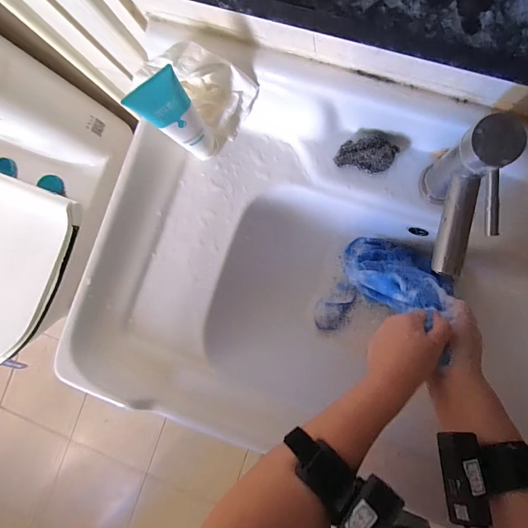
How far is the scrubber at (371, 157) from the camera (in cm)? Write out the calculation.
Opposite edges: (339, 147), (395, 158)
Real size ≈ 7.4 cm
Apparent size = sqrt((395 - 339)^2 + (158 - 147)^2) = 57 px
Focal length ≈ 350 px
Distance from the camera = focal length * real size / apparent size = 350 * 7.4 / 57 = 45.4 cm
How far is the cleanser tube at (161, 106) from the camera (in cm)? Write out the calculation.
Opposite edges: (147, 78), (206, 159)
Real size ≈ 11.9 cm
Apparent size = sqrt((206 - 147)^2 + (159 - 78)^2) = 100 px
Distance from the camera = focal length * real size / apparent size = 350 * 11.9 / 100 = 41.6 cm
